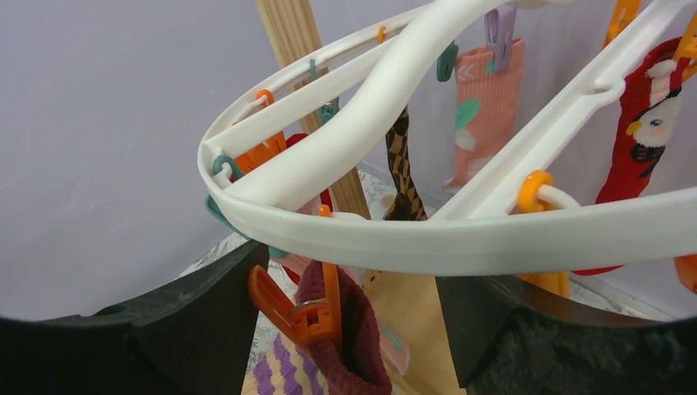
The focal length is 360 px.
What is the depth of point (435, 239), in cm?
8.8
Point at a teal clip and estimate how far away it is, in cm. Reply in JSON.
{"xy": [444, 67], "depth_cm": 36.6}
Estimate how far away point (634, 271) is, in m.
0.507
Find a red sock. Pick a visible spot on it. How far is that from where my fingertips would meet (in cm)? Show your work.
Where the fingertips would meet: at (349, 245), depth: about 14.9 cm
Red sock: at (649, 100), depth: about 24.1 cm
Ahead = object depth - fingertip depth = 24.1 - 14.9 = 9.2 cm
Right of the fingertips: about 20.5 cm
Down from the fingertips: about -8.7 cm
Distance = sqrt(ahead^2 + right^2 + down^2) = sqrt(9.2^2 + 20.5^2 + (-8.7)^2) = 24.1 cm
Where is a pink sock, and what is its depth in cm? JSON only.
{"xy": [487, 90], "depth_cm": 36.5}
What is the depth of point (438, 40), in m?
0.169
